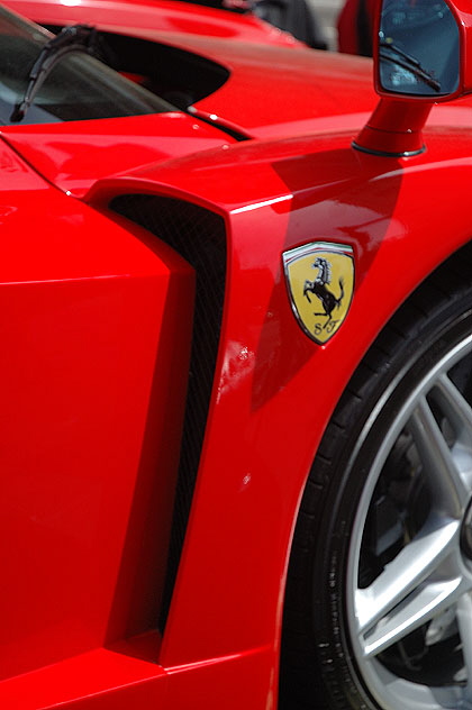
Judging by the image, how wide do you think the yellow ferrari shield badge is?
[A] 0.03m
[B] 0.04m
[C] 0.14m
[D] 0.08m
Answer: [D] 0.08m
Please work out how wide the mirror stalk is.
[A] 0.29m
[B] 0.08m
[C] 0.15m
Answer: [B] 0.08m
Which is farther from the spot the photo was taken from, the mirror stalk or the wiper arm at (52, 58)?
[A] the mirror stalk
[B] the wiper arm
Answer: [B] the wiper arm
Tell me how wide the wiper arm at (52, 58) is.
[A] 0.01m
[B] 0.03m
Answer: [B] 0.03m
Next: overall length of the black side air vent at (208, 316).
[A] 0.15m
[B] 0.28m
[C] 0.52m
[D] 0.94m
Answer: [C] 0.52m
